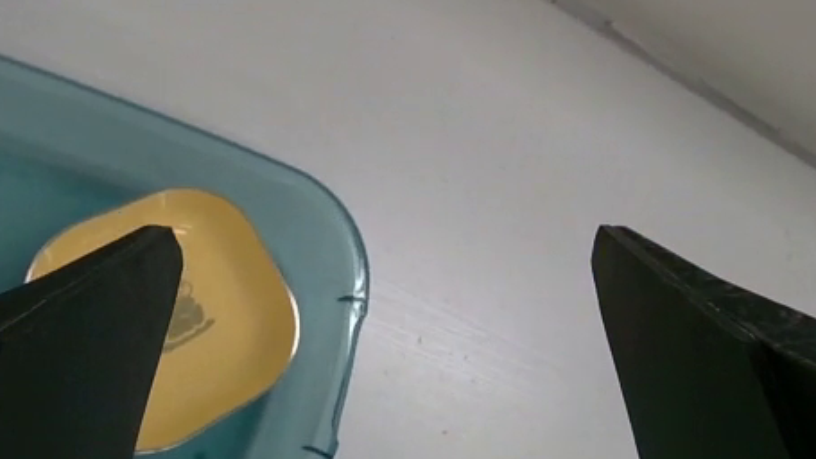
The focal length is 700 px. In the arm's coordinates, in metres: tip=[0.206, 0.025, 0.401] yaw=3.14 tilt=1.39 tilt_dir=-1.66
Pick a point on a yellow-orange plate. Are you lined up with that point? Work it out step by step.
Yellow-orange plate: at (232, 341)
Spot straight below the gripper: (168, 422)
Error right in the picture ≈ 0.033 m
Error up in the picture ≈ 0.052 m
Picture right, in the arm's axes = (cos(yaw), sin(yaw)) = (cos(3.14), sin(3.14)) = (-1.000, 0.002)
Picture up, in the arm's axes = (-sin(yaw), cos(yaw)) = (-0.002, -1.000)
Move = error right × picture right + error up × picture up = 0.033 × (-1.000, 0.002) + 0.052 × (-0.002, -1.000) = (-0.033, -0.052) m
Goal = tip + move = (0.206, 0.025) + (-0.033, -0.052) = (0.173, -0.027) m
Distance to move = √((-0.033)² + (-0.052)²) = 0.062 m
Lined up (within 0.02 m)? 0.062 ≥ 0.02, so no
